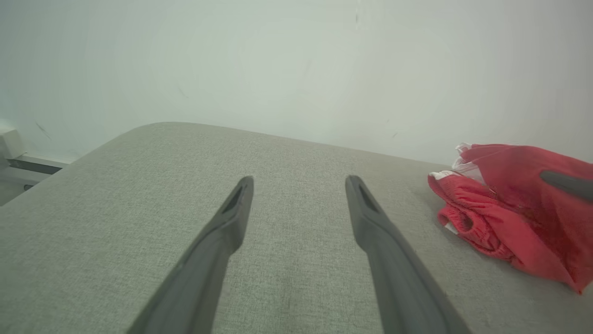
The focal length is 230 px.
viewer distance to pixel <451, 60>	52.9 cm.
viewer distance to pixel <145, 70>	55.5 cm.
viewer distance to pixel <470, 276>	22.8 cm.
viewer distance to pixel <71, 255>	18.6 cm.
